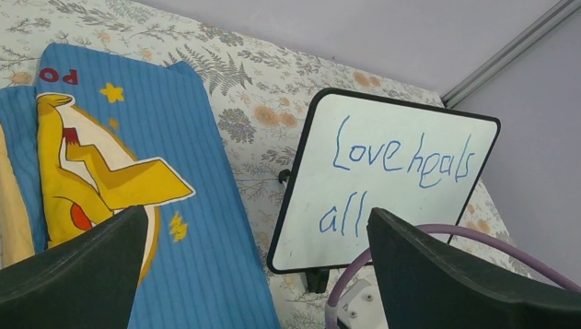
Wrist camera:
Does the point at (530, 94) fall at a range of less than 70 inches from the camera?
yes

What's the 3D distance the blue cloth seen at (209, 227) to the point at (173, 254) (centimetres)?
5.4 centimetres

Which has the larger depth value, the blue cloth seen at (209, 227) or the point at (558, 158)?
the point at (558, 158)

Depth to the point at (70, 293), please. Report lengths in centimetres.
8.6 centimetres

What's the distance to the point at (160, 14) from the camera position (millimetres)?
603 millimetres

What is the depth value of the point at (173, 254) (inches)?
15.7 inches

